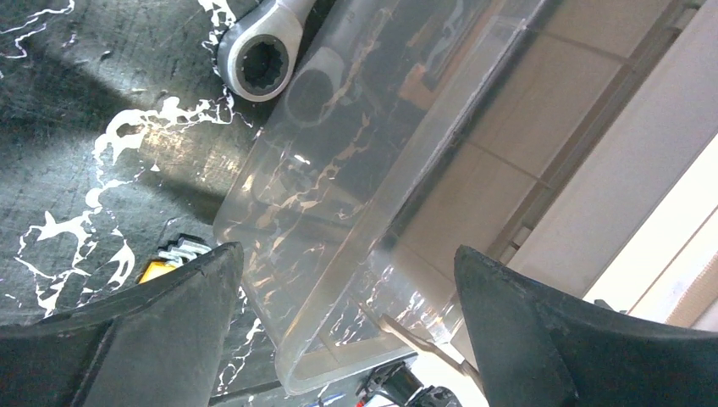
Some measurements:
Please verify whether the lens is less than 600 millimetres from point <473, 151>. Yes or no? yes
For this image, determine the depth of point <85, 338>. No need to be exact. 62 millimetres
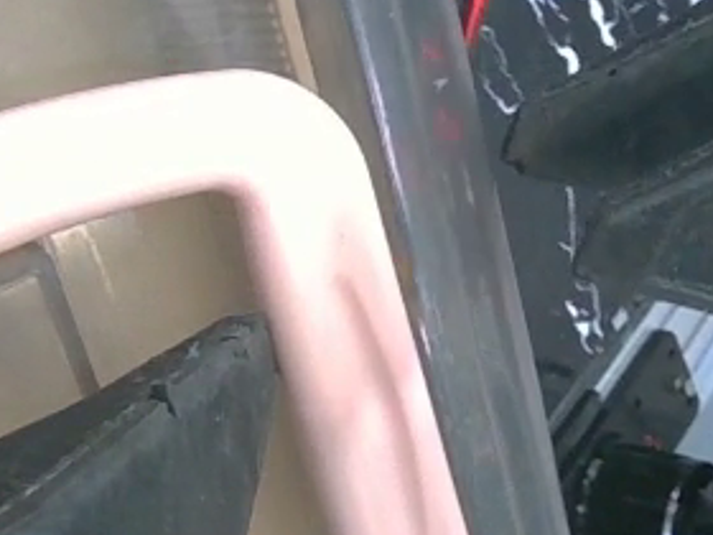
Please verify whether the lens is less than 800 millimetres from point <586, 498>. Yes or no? yes
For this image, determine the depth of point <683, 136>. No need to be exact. 201 millimetres
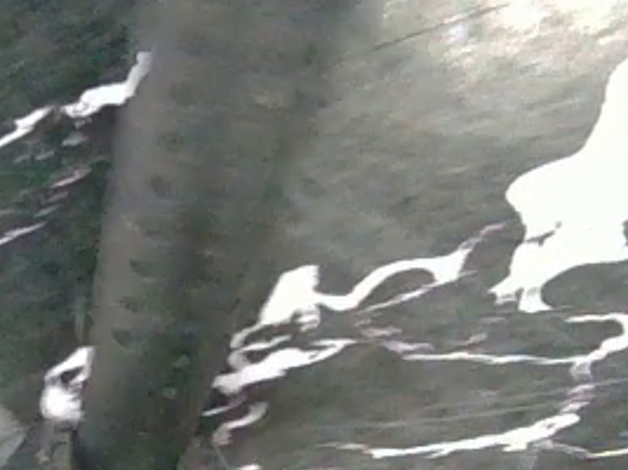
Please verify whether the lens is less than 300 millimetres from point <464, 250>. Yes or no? yes
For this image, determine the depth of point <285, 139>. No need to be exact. 115 millimetres
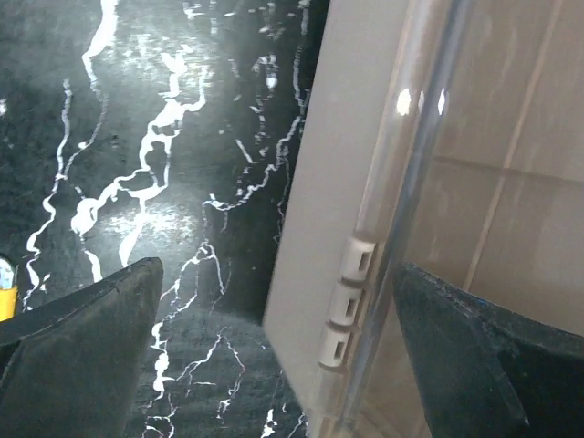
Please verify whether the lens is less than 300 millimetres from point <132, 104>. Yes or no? yes
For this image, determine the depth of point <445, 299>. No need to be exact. 105 millimetres
